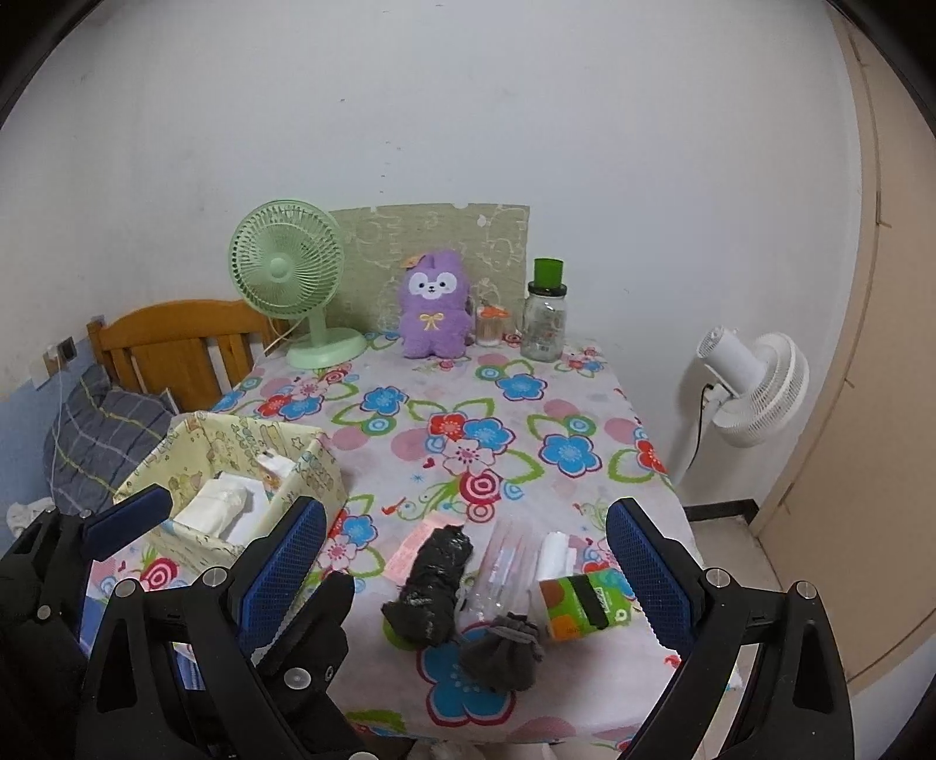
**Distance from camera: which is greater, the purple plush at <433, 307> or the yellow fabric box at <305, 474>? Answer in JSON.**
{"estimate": "purple plush"}

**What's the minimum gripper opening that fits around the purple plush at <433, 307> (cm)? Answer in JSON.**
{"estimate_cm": 12.9}

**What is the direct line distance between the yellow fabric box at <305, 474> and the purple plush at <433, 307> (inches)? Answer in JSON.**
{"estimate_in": 17.2}

